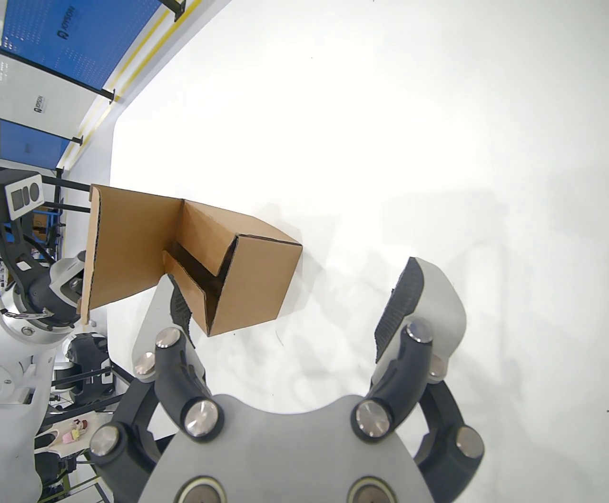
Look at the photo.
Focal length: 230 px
The point at column 452, row 343 appears at a camera distance of 7.9 cm.
The actual distance between the point at column 87, row 488 and the point at column 481, row 280 is close to 292.3 cm.
For the point at column 455, row 347 versus the point at column 55, row 331, the deeper object is the point at column 55, row 331.
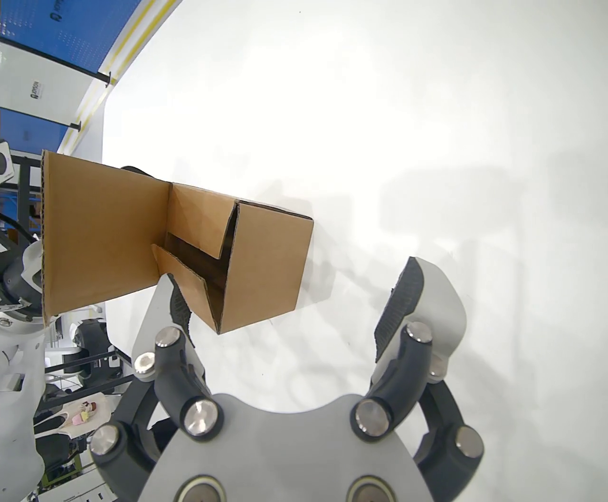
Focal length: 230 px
The point at column 440, row 78 appears at a camera distance of 13.7 cm.
The actual distance between the point at column 532, row 122 and the point at column 122, row 59 is close to 238.9 cm.
For the point at column 282, row 323 versus the point at column 402, row 107, the deeper object is the point at column 282, row 323.
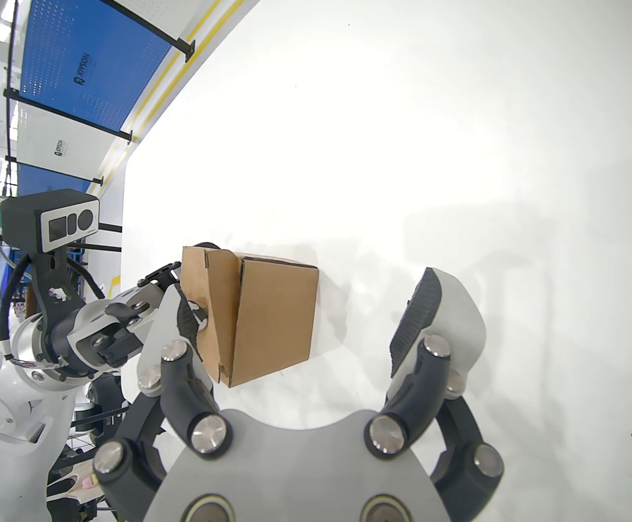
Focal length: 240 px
The point at column 264, row 79 appears at a camera distance of 27.5 cm.
The actual distance between the point at column 232, row 276 and the point at column 504, row 85 is close to 20.3 cm.
For the point at column 390, row 57 versus the point at column 232, row 366, the deeper object is the point at column 390, row 57.
